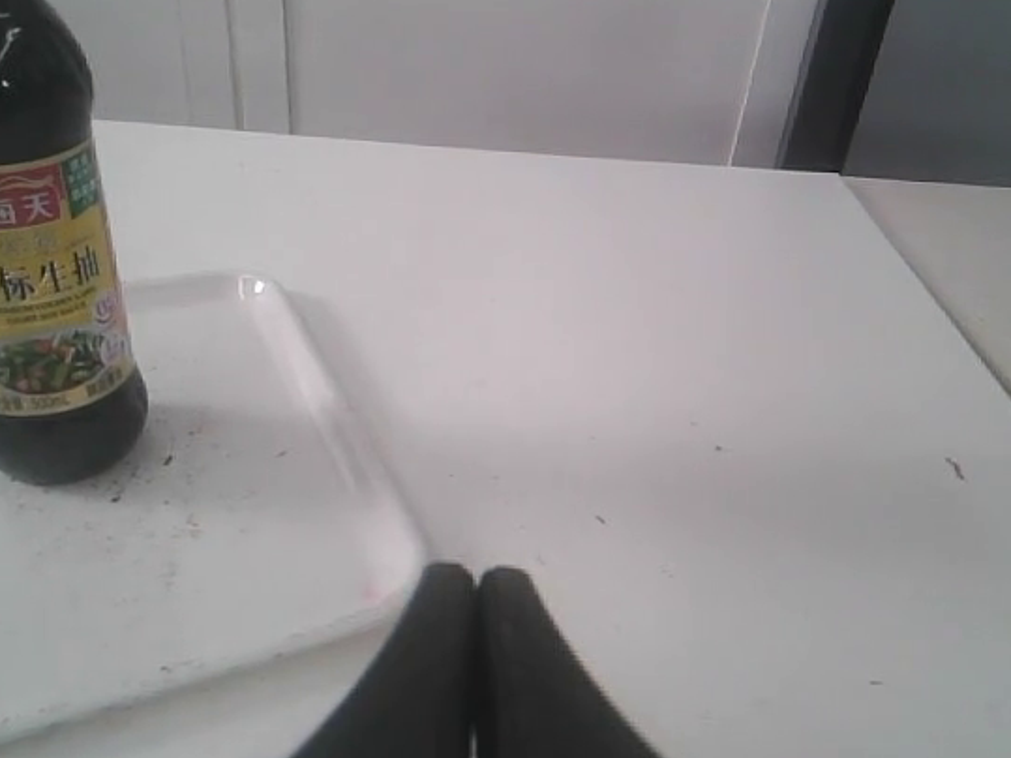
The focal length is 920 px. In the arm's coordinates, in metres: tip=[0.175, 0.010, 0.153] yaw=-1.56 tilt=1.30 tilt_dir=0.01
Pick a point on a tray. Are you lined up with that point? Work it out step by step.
Tray: pixel (218, 580)
Going straight down, the gripper lands: below the picture
Offset right in the picture ≈ -0.089 m
Offset up in the picture ≈ 0.155 m
Picture right, in the arm's axes = (cos(yaw), sin(yaw)) = (cos(-1.56), sin(-1.56)) = (0.011, -1.000)
Picture up, in the arm's axes = (-sin(yaw), cos(yaw)) = (1.000, 0.011)
Move = offset right * picture right + offset up * picture up = -0.089 * (0.011, -1.000) + 0.155 * (1.000, 0.011) = (0.154, 0.091) m
New position = tip + move = (0.175, 0.010) + (0.154, 0.091) = (0.329, 0.101) m
Length of the move = sqrt(0.154^2 + 0.091^2) = 0.179 m
Lined up (within 0.02 m)? 0.179 >= 0.02, so no
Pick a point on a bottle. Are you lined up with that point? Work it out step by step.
Bottle: pixel (19, 261)
Going straight down, the gripper lands: below the picture
Offset right in the picture ≈ -0.154 m
Offset up in the picture ≈ 0.206 m
Picture right, in the arm's axes = (cos(yaw), sin(yaw)) = (cos(-1.56), sin(-1.56)) = (0.011, -1.000)
Picture up, in the arm's axes = (-sin(yaw), cos(yaw)) = (1.000, 0.011)
Move = offset right * picture right + offset up * picture up = -0.154 * (0.011, -1.000) + 0.206 * (1.000, 0.011) = (0.204, 0.156) m
New position = tip + move = (0.175, 0.010) + (0.204, 0.156) = (0.379, 0.166) m
Length of the move = sqrt(0.204^2 + 0.156^2) = 0.257 m
Lined up (within 0.02 m)? 0.257 >= 0.02, so no
